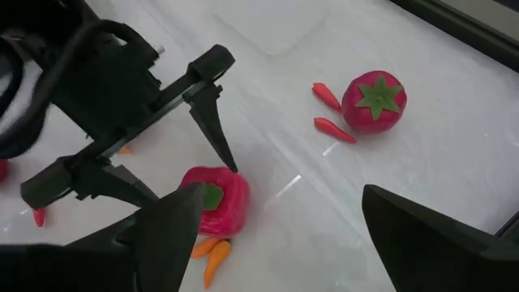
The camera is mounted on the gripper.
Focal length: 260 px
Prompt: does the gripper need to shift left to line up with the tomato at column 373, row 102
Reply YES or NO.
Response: NO.

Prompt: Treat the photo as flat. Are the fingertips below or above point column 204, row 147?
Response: The fingertips appear below point column 204, row 147 in the photo.

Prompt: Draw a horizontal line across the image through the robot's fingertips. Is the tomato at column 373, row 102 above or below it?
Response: In the image, the tomato at column 373, row 102 is above the robot's fingertips.

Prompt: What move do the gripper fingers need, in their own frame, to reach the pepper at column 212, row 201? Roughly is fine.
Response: 6 centimetres left, 8 centimetres down and 12 centimetres forward in the hand's frame.

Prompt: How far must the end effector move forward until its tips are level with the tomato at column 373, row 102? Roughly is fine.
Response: Around 17 centimetres forward.

